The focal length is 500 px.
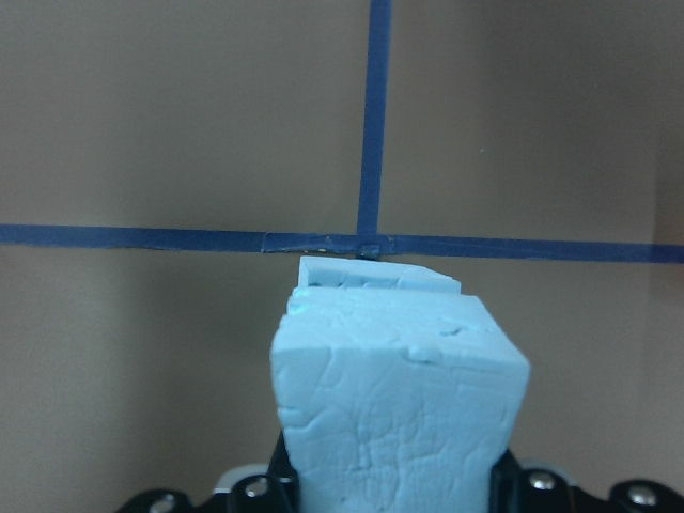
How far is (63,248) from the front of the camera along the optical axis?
0.762 ft

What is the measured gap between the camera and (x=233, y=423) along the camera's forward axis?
24.7 centimetres

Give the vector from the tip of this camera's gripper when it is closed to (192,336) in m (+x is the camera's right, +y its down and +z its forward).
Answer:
(-0.086, -0.020, 0.081)

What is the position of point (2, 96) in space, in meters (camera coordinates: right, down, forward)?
(-0.155, -0.074, 0.224)

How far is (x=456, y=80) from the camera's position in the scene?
0.796ft

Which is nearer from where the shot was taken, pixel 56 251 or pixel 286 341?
pixel 286 341

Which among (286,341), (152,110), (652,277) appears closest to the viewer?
(286,341)

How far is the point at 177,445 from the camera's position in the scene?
24.5 centimetres

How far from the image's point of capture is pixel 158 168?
233 mm

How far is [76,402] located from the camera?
0.239 meters

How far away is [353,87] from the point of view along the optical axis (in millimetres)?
238

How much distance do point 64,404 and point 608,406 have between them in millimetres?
278

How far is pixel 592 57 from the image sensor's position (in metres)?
0.248

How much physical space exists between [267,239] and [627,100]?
0.195 metres

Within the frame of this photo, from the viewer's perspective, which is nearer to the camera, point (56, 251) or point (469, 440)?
point (469, 440)

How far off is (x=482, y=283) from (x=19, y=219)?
224 millimetres

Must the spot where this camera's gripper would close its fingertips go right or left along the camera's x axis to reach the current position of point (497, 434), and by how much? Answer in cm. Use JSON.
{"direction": "right", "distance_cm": 2.7}

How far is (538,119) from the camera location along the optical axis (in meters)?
0.248

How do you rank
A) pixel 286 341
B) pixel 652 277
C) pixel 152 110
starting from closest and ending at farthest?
1. pixel 286 341
2. pixel 152 110
3. pixel 652 277

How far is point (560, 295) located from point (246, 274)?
0.161m

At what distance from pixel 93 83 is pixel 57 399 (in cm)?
15.0

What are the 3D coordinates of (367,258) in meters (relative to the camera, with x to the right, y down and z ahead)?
(0.011, 0.000, 0.246)

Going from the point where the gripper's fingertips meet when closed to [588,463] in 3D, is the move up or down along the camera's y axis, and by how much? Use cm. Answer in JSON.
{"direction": "down", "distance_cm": 5.3}

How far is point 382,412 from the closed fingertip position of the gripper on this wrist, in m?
0.039

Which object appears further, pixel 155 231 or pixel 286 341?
pixel 155 231

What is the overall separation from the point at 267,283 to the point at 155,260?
0.178 feet

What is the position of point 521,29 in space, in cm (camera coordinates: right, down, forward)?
(8.7, -11.3, 24.3)
